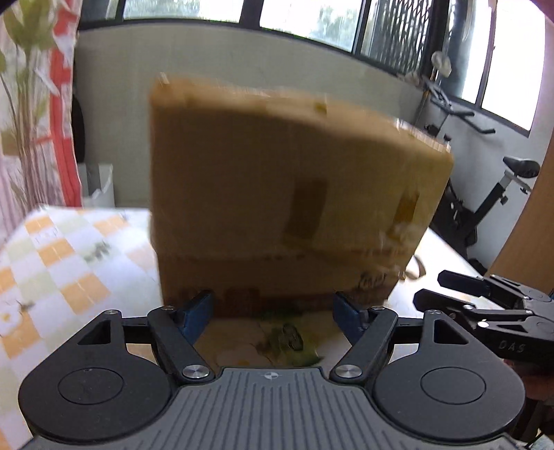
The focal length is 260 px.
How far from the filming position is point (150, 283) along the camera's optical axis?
285 mm

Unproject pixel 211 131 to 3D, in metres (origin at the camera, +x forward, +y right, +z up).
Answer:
(0.153, -0.039, 0.067)

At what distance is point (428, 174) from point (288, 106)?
156 millimetres

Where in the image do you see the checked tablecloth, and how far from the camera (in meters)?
(69,263), 0.271 meters

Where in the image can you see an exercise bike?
(502, 194)

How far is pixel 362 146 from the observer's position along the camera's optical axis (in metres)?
0.181

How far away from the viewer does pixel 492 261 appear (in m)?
1.089

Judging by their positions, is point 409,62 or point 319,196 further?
point 409,62

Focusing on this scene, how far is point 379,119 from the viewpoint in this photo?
17.4cm

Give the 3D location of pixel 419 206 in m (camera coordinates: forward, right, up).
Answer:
(0.238, 0.154, 0.031)

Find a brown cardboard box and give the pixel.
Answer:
[277,194]

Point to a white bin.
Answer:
[100,187]

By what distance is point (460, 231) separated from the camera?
1.177 m

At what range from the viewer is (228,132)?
0.156 metres

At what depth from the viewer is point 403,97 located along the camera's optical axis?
4.877 feet

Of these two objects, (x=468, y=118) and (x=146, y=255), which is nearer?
(x=146, y=255)

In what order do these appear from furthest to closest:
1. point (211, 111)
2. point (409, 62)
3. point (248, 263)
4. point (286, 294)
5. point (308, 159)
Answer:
point (409, 62), point (286, 294), point (248, 263), point (308, 159), point (211, 111)

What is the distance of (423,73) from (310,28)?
1036 mm

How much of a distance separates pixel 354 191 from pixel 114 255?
310 mm

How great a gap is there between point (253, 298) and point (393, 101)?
70.99 inches

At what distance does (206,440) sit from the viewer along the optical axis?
38mm
